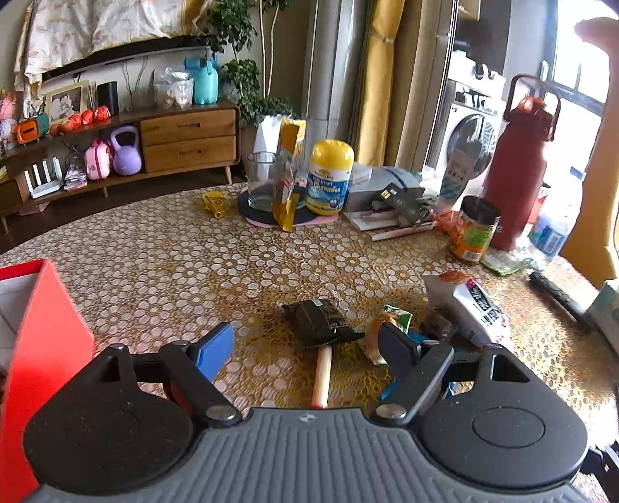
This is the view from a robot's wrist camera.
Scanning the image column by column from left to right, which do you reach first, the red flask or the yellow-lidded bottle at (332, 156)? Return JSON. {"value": "the yellow-lidded bottle"}
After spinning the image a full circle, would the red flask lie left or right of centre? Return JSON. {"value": "right"}
